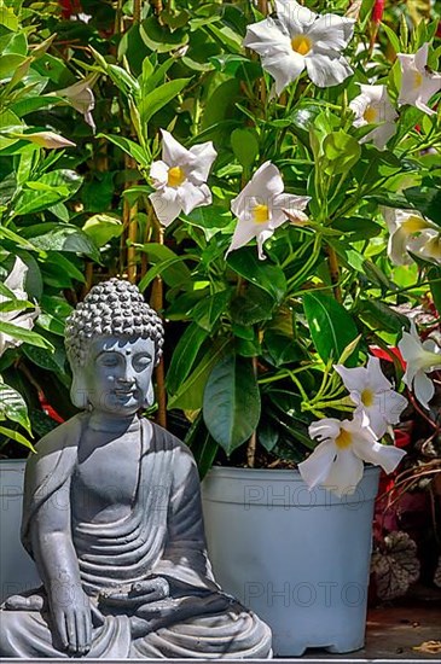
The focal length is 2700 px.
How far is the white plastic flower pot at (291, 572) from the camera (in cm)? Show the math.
Endpoints: (289, 470), (289, 656)
Actual span ≈ 15.1 cm
Span in pixels = 656 - 470 = 186 px
Distance = focal length * actual span / span in pixels = 2700 * 15.1 / 186 = 219.2 cm
